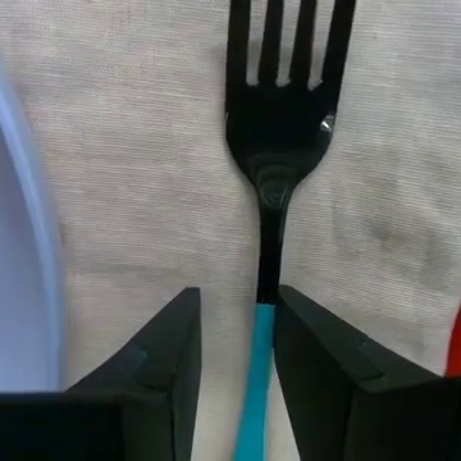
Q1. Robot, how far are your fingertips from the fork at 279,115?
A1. 48 millimeters

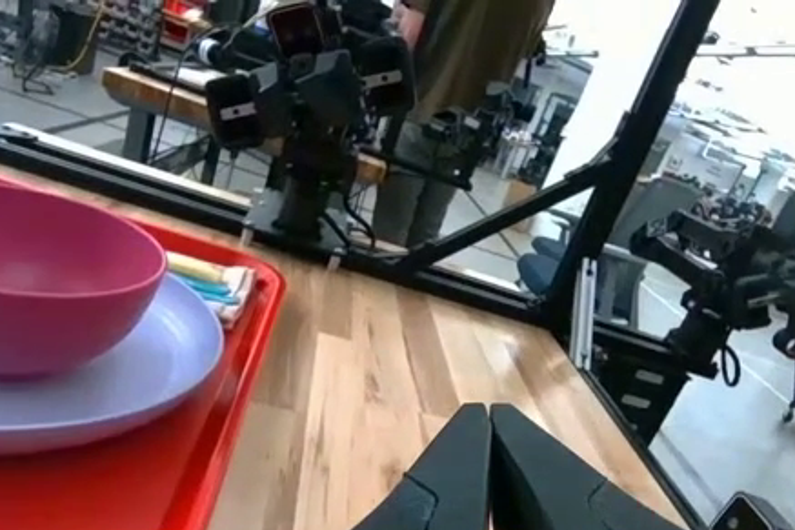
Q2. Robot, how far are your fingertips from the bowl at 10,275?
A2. 389 millimeters

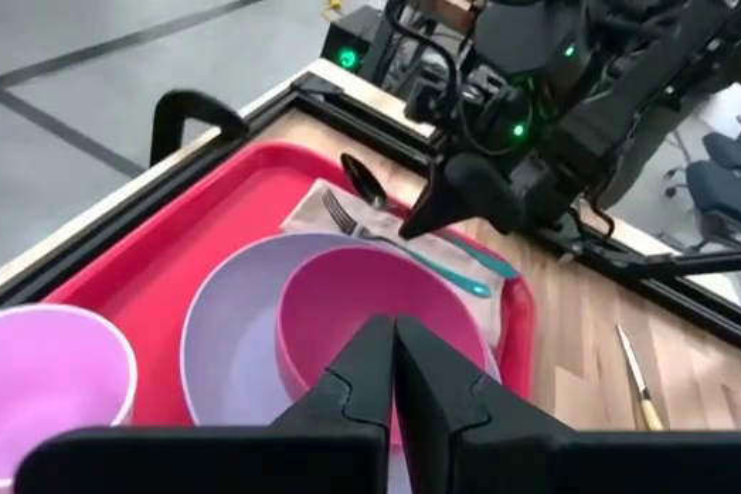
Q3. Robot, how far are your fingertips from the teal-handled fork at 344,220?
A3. 385 millimeters

